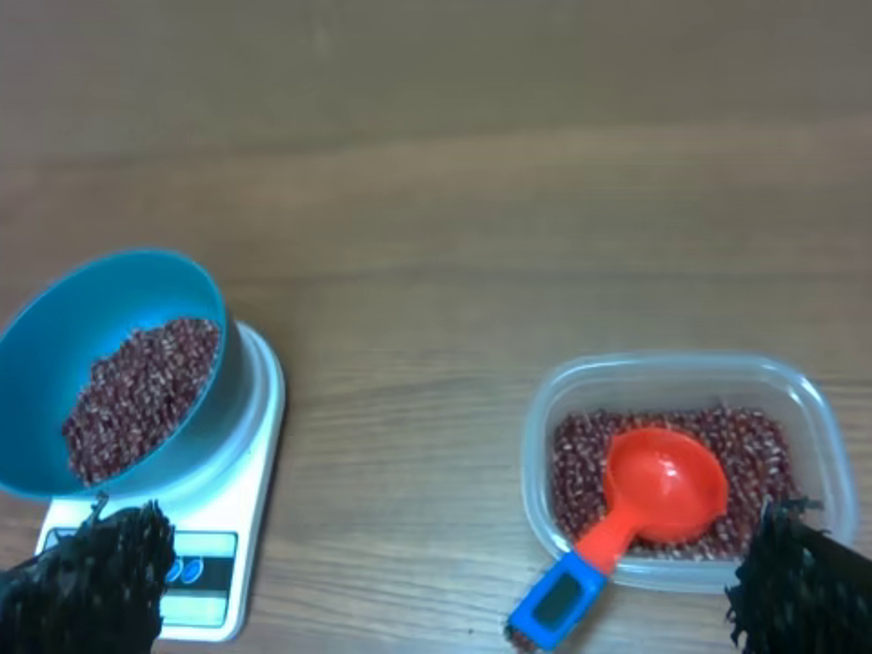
- Q: lateral offset of the orange scoop from the end effector's fingertips. Measure in millimeters. Reply in plain English.
- Something like 114 mm to the right.
- if the hand moves 300 mm straight ahead, does it still fall short of the white scale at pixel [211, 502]
- nope
- State the distance between the gripper fingertips and the blue bowl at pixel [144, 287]. Measure in millimeters. Reply in plain English.
- I estimate 400 mm.
